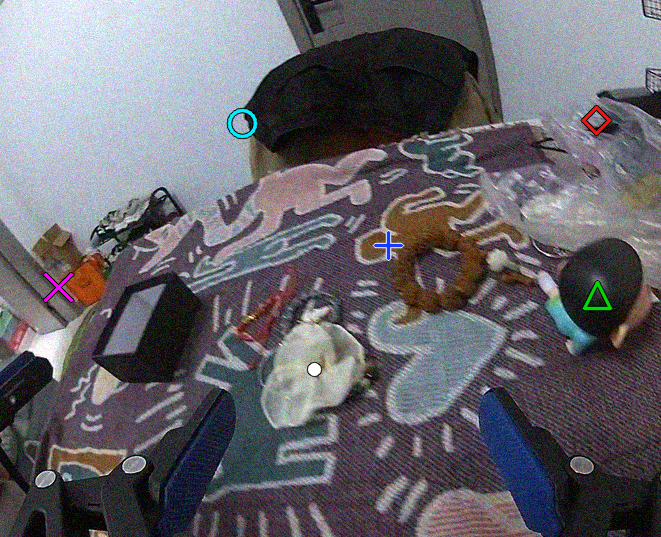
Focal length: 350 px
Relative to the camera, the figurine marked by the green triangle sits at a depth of 15.9 cm.
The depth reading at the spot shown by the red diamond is 26.2 cm.
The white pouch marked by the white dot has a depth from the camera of 27.1 cm.
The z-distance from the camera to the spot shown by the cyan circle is 167.4 cm.
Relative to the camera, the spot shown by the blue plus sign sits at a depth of 36.4 cm.
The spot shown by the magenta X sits 221.6 cm from the camera.
